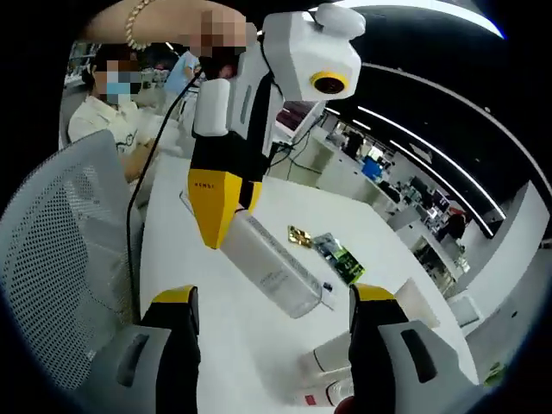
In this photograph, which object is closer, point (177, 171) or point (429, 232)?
point (177, 171)

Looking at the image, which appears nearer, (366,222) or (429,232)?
(366,222)

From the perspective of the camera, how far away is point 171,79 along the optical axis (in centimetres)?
130.6

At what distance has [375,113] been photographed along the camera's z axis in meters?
4.34

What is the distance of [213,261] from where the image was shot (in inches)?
10.87

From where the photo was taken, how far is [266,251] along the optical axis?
110 millimetres

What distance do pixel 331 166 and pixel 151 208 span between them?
3.05 meters

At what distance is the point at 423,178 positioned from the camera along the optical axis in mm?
4231

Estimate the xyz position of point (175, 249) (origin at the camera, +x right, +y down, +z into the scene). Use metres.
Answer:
(-0.155, 0.067, 0.256)

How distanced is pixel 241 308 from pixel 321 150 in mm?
3965

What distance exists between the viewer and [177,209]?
1.068 feet

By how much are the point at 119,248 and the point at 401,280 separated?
783mm

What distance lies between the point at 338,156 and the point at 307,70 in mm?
3134

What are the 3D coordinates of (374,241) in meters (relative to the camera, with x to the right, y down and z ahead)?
(0.415, 0.140, 0.655)

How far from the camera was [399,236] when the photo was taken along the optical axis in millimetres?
1819

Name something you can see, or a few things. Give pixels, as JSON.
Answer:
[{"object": "grey mesh chair", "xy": [53, 259]}]

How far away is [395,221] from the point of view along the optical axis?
178.3cm

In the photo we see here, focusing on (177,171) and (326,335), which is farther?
(177,171)
